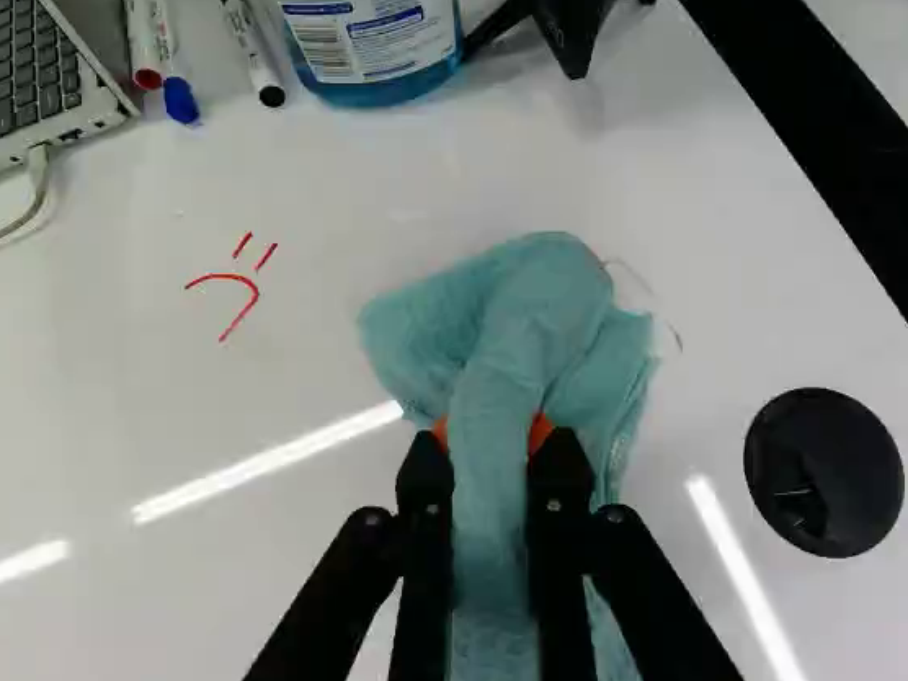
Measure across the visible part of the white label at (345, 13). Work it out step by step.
Actual size: about 9.4 cm
Opposite edges: (283, 13), (454, 13)
Size in the image = 454 - 283 = 171 px
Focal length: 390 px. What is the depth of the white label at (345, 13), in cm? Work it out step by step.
Depth = focal length * actual size / size in the image = 390 * 9.4 / 171 = 21.4 cm
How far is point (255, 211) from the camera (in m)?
0.253
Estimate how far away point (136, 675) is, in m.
0.196
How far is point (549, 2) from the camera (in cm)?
21.1
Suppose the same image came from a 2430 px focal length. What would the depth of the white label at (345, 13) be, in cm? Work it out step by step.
Depth = focal length * actual size / size in the image = 2430 * 9.4 / 171 = 133.6 cm
